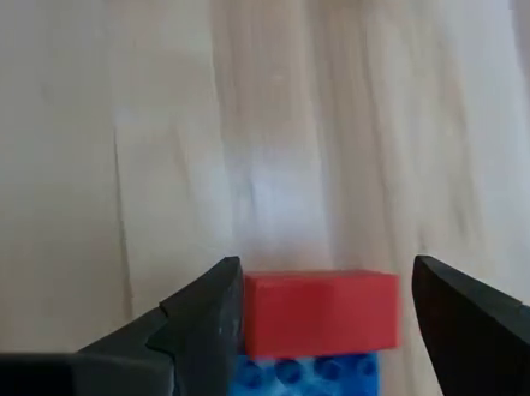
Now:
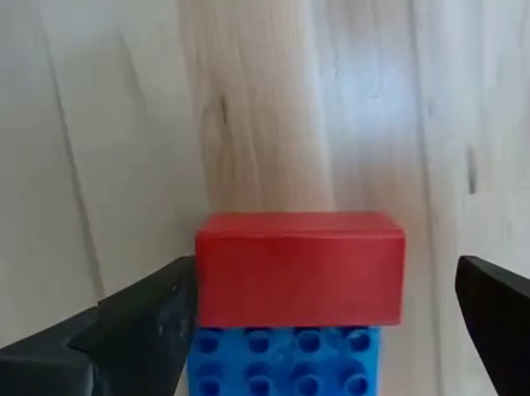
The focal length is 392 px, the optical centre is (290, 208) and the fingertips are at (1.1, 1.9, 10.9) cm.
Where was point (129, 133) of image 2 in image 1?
[175, 210]
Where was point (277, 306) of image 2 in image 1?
[306, 338]
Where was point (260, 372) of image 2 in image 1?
out of view
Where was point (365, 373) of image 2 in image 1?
out of view
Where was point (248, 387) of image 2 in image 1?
out of view
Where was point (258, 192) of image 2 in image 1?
[277, 257]
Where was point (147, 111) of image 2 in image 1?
[191, 191]
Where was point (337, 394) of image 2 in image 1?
out of view
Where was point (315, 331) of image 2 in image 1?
[333, 362]
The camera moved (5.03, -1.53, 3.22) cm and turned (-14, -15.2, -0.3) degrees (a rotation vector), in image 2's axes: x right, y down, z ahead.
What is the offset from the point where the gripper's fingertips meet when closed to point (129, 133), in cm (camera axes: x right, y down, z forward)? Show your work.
Match in image 1: (175, 210)
Lens distortion: small
Without the rotation = (175, 210) rotated by (14, 15.2, 0.3) degrees = (281, 113)
Disparity in x = 281 - 129 = 152 px
Pixels from centre = 281 - 290 = -9 px
Depth = (focal length * move right - pixels from centre * move ahead) / disparity = (392 * 5.03 - (-9) * 3.22) / 152 = (1971.76 - (-28.98)) / 152 = 2000.74 / 152 = 13.2 cm
Right of the camera = (x - centre x) * depth / focal length = (129 - 290) * 13.2 / 392 = -5.4 cm
Down from the camera = (y - centre y) * depth / focal length = (133 - 208) * 13.2 / 392 = -2.5 cm
Offset = (right, down, depth) - fingertips = (-5.4, -2.5, 13.2) - (1.1, 1.9, 10.9) = (-6.5, -4.4, 2.3) cm
Would closing now pinch that exact spot? no
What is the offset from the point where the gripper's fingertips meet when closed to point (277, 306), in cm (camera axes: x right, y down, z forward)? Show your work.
Match in image 1: (306, 338)
Lens distortion: small
Without the rotation = (306, 338) rotated by (14, 15.2, 0.3) degrees = (410, 241)
Disparity in x = 410 - 277 = 133 px
Pixels from centre = 410 - 290 = 120 px
Depth = (focal length * move right - pixels from centre * move ahead) / disparity = (392 * 5.03 - 120 * 3.22) / 133 = (1971.76 - 386.4) / 133 = 1585.36 / 133 = 11.9 cm
Right of the camera = (x - centre x) * depth / focal length = (277 - 290) * 11.9 / 392 = -0.4 cm
Down from the camera = (y - centre y) * depth / focal length = (306 - 208) * 11.9 / 392 = 3.0 cm
Offset = (right, down, depth) - fingertips = (-0.4, 3.0, 11.9) - (1.1, 1.9, 10.9) = (-1.5, 1.1, 1.0) cm
Would closing now pinch that exact spot? maybe
